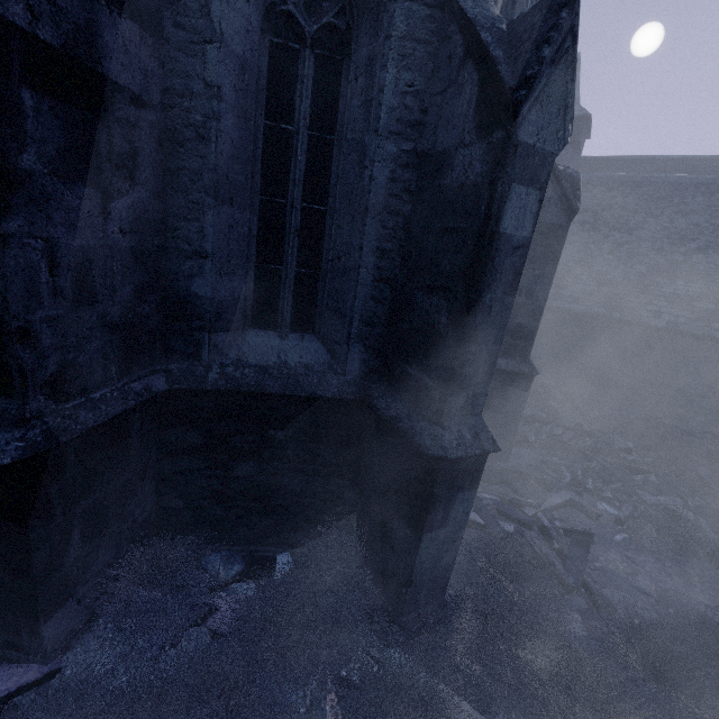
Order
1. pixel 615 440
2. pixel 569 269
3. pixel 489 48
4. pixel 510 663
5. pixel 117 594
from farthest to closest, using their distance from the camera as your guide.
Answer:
1. pixel 569 269
2. pixel 615 440
3. pixel 510 663
4. pixel 117 594
5. pixel 489 48

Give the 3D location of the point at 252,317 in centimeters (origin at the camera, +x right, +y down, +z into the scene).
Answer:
(-117, -46, 392)

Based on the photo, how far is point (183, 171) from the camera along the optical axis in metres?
3.05

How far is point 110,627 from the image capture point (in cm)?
318

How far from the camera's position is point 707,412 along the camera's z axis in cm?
1207

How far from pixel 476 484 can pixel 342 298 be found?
88.5 inches

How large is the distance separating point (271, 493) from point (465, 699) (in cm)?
259

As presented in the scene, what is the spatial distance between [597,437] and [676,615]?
4209 mm

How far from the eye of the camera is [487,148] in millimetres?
2609

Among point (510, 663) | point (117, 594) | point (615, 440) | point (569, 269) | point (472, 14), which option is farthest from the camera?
point (569, 269)

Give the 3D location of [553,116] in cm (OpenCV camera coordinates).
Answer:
(137, -172, 254)

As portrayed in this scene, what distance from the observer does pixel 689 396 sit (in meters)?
12.2

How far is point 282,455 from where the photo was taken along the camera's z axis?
12.4 ft

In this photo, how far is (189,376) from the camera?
3.49m

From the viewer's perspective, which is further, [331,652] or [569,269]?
[569,269]

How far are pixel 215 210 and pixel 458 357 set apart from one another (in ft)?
8.13

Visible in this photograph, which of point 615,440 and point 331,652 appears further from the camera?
point 615,440

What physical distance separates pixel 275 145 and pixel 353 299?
1.65 metres

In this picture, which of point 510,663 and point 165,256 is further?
point 510,663

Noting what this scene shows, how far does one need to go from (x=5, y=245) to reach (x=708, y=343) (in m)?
16.6

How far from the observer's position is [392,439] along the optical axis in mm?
3465

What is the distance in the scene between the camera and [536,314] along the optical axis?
584cm

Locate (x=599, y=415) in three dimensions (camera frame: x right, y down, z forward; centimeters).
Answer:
(731, 169, 1095)
